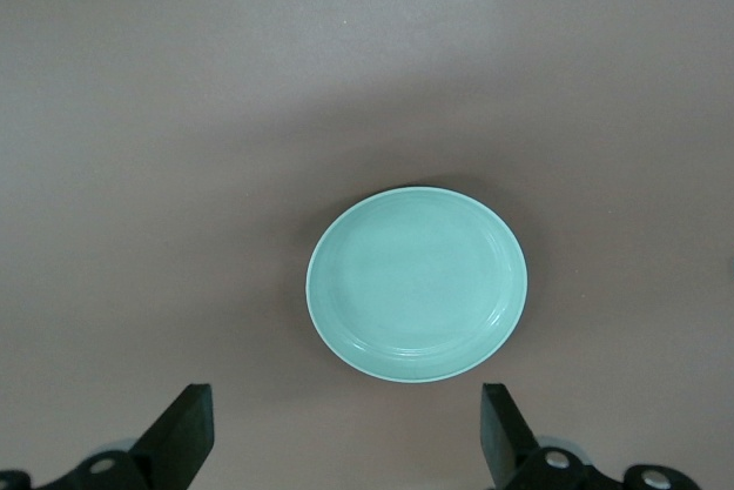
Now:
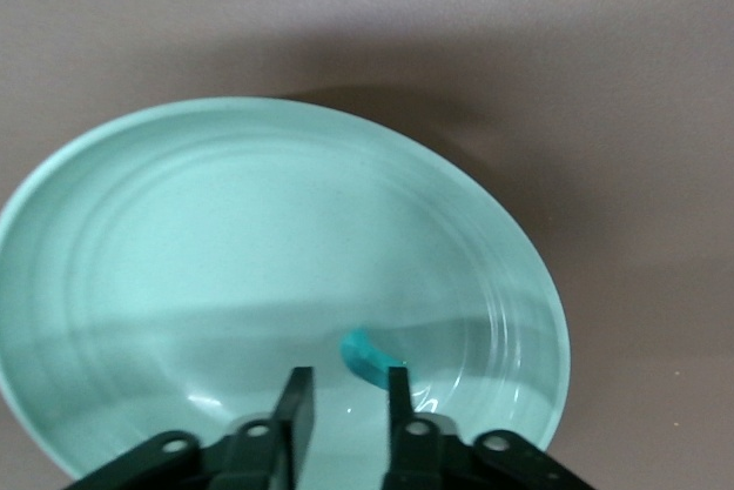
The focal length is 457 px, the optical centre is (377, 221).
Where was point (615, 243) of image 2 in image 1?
[538, 219]
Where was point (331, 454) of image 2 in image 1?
[435, 333]
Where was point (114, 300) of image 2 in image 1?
[342, 271]
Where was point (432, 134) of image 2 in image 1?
[463, 188]
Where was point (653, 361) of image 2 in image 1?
[566, 267]
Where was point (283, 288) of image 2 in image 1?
[411, 256]
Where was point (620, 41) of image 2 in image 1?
[523, 148]
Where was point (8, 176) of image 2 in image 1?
[300, 226]
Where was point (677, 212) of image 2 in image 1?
[558, 203]
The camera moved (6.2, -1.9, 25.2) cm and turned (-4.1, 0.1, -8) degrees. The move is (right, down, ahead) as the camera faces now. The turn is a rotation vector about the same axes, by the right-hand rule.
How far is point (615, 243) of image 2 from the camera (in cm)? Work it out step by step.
Same point in image 1: (538, 219)
Lens distortion: small
Without the rotation = (538, 219) rotated by (4.1, -0.1, 8) degrees = (538, 209)
Shift in x = 538 - 615 = -77 px
Pixels from centre = 538 - 377 = 161 px
Depth = (focal length × move right - pixels from centre × move ahead) / shift = (457 × 6.2 - 161 × 25.2) / (-77) = (2833.4 - 4057.2) / (-77) = -1223.8 / (-77) = 15.9 cm
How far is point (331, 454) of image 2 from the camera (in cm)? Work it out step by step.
Same point in image 1: (435, 333)
Lens distortion: small
Without the rotation = (435, 333) rotated by (4.1, -0.1, 8) degrees = (420, 306)
Shift in y = 306 - 454 = -148 px
Pixels from centre = 306 - 221 = 85 px
Depth = (focal length × move down - pixels from centre × move ahead) / shift = (457 × (-1.9) - 85 × 25.2) / (-148) = (-868.3 - 2142) / (-148) = -3010.3 / (-148) = 20.3 cm
